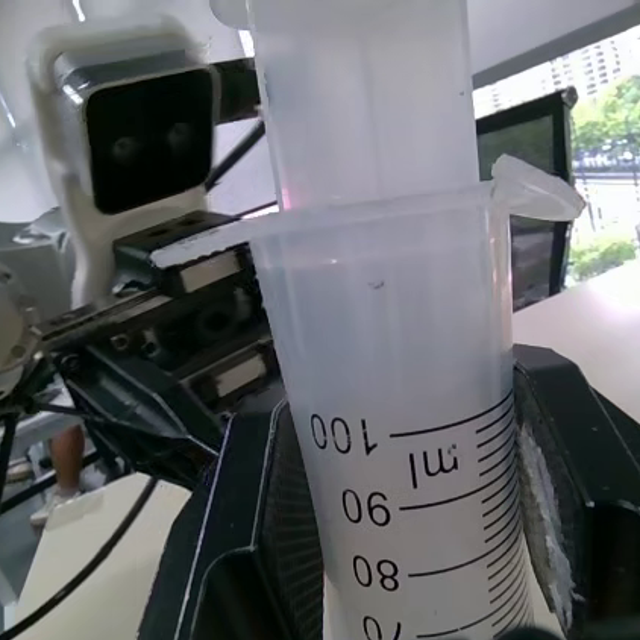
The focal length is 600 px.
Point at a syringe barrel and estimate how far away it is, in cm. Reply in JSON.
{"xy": [366, 82], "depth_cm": 7.0}
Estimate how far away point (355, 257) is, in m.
0.071
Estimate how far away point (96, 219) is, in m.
0.149
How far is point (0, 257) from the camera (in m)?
0.221
